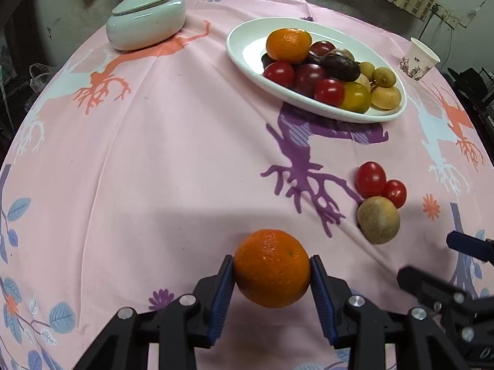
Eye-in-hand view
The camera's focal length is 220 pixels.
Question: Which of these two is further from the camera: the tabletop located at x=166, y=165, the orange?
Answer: The tabletop is further.

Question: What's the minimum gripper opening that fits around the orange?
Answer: Roughly 4.0cm.

